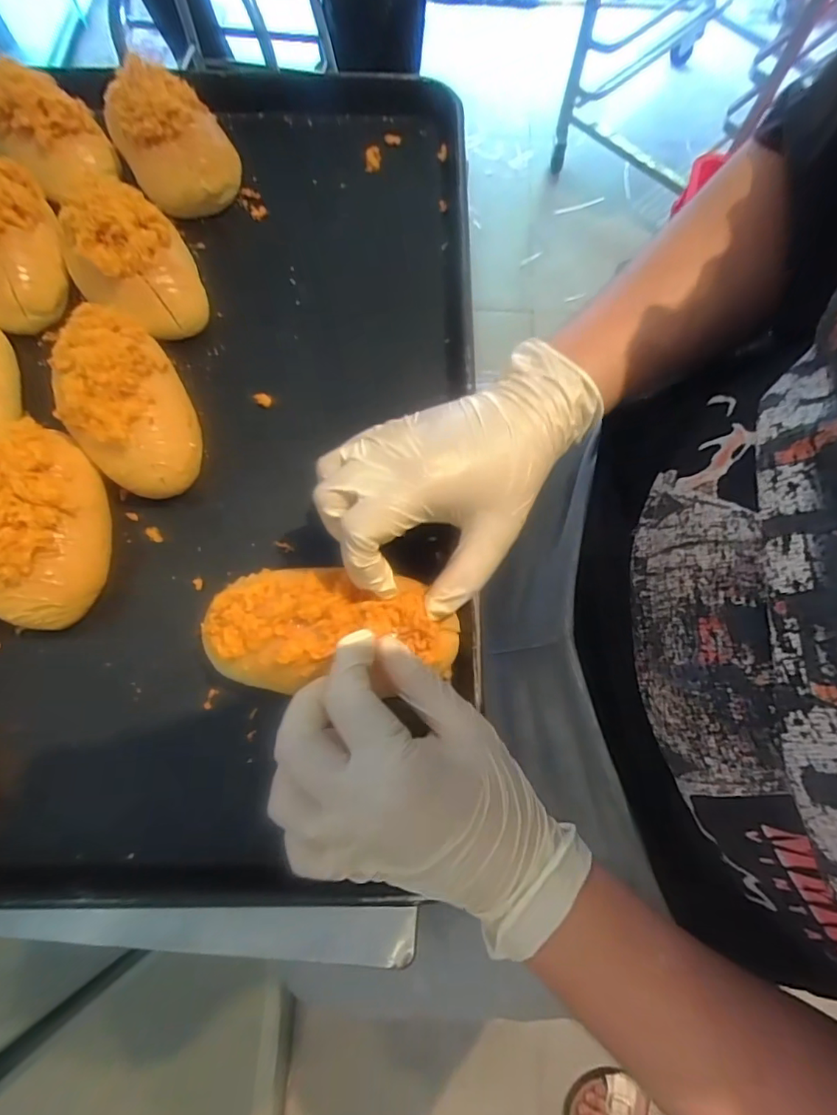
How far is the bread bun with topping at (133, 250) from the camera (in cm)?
37.6
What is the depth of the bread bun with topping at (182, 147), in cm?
41.4
